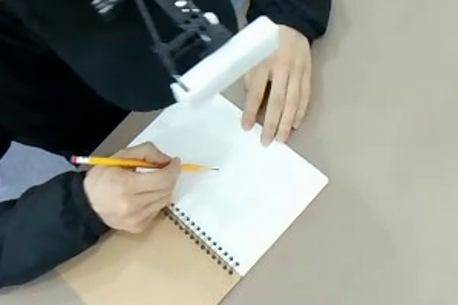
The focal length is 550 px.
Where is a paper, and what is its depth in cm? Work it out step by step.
Pixel: (245, 204)
Edge pixels: (184, 213), (259, 137)
Span in pixels = √((259 - 184)² + (213 - 137)²) = 107 px
True span ≈ 12.0 cm
Depth = focal length · true span / span in pixels = 550 · 12.0 / 107 = 61.7 cm
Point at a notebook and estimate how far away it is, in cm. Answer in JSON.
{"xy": [153, 282], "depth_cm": 58.2}
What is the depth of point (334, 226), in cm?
57.3
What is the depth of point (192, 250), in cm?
58.8
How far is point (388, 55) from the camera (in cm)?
63.3
